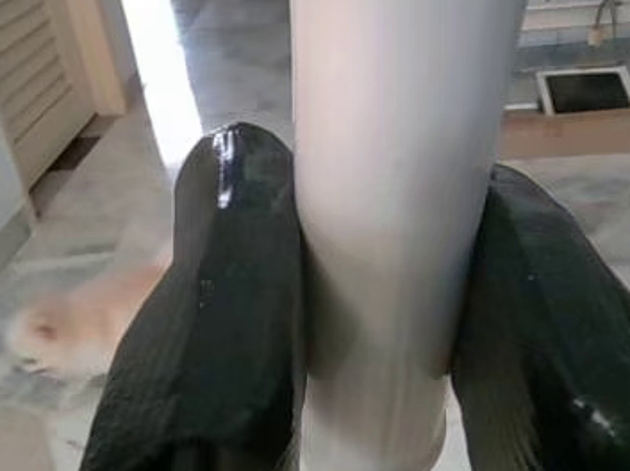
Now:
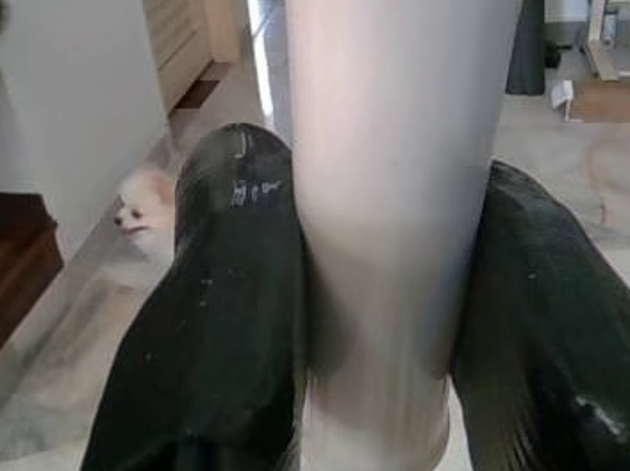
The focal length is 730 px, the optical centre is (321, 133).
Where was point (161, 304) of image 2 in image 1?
on the gripper
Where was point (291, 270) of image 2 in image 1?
on the gripper
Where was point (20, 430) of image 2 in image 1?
out of view
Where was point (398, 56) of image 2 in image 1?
moved
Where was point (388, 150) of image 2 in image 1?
moved
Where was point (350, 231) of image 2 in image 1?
moved
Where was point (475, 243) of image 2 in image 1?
on the gripper
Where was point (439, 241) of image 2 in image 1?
on the gripper
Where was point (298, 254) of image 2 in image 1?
on the gripper
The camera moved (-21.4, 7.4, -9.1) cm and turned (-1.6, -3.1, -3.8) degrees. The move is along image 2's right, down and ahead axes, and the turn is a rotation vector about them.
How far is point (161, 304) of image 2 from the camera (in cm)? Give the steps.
In image 1: it moves with the camera, so can't triangulate
Estimated depth ≈ 7.5 cm
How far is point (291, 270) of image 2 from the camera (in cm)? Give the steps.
In image 1: it moves with the camera, so can't triangulate
Estimated depth ≈ 7.4 cm
